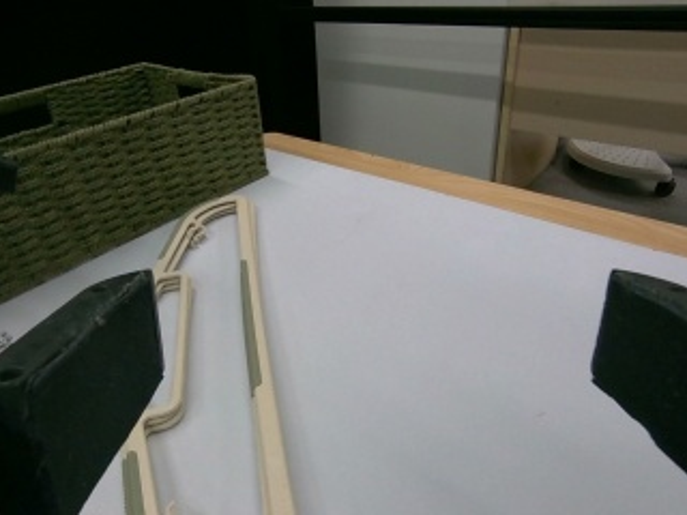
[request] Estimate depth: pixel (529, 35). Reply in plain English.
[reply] In this image, the depth of pixel (529, 35) is roughly 133.6 centimetres.
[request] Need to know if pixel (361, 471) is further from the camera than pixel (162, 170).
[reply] no
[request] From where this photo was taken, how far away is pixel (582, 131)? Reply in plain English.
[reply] Pixel (582, 131) lies at roughly 136.6 centimetres from the camera.
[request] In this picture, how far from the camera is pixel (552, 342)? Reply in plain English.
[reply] From the look of it, pixel (552, 342) is 32.0 centimetres from the camera.
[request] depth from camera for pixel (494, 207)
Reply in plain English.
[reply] Along the camera's viewing axis, pixel (494, 207) is 48.2 centimetres out.
